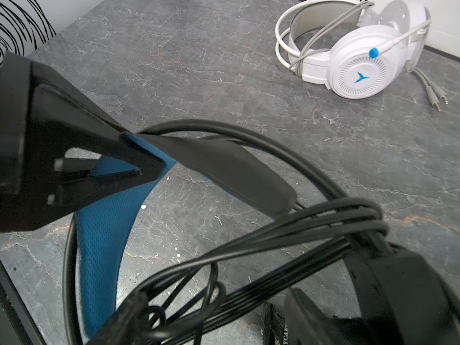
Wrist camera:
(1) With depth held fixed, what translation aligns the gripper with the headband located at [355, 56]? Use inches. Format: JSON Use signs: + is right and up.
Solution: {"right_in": 7.5, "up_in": 3.8}
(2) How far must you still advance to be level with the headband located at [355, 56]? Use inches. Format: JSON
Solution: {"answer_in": 10.2}
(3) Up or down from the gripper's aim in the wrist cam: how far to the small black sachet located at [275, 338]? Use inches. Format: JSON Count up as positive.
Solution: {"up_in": -6.3}
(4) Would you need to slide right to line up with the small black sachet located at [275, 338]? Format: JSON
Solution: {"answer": true}
